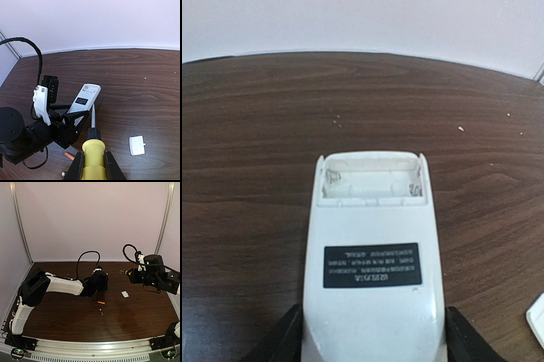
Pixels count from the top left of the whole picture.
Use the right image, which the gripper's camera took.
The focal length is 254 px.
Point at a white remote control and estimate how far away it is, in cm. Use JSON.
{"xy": [371, 256], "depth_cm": 9.4}
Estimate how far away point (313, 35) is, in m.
0.30
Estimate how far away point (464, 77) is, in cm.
34.9
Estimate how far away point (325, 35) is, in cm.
31.0
